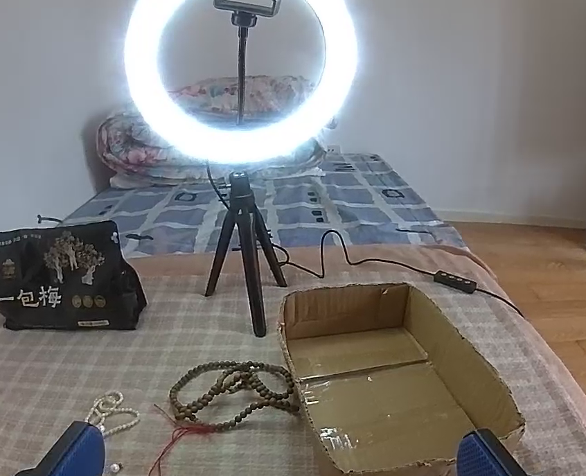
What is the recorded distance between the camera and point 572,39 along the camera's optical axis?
156.1 cm

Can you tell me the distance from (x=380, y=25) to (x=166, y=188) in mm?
1107

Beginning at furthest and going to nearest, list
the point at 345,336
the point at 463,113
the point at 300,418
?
the point at 463,113, the point at 345,336, the point at 300,418

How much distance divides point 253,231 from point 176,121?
170 mm

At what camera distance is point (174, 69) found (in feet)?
5.375

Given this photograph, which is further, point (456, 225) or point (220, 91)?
point (456, 225)

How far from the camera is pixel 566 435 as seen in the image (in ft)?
1.090

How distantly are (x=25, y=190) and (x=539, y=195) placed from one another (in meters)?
2.106

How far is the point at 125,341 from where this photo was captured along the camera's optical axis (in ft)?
1.666

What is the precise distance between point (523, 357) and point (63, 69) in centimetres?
130.8

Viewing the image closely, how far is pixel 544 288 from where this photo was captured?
131.9 centimetres

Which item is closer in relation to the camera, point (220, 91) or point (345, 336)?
point (345, 336)

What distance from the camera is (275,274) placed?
2.115 ft

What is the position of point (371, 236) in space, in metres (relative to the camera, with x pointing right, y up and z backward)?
(0.160, 0.005, -0.860)

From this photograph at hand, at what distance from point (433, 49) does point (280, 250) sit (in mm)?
1364

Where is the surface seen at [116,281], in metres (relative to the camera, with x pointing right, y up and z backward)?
(-0.226, -0.052, -0.514)

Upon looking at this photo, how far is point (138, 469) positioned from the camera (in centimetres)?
32.0

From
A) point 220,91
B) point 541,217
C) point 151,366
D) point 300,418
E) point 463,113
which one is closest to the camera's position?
point 300,418

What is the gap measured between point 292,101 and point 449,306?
85.2 centimetres

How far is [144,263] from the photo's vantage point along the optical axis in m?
0.725

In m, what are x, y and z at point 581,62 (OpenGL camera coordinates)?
(1.387, 0.909, -1.598)

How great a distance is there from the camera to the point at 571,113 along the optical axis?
66.86 inches

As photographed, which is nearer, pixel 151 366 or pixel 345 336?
pixel 151 366
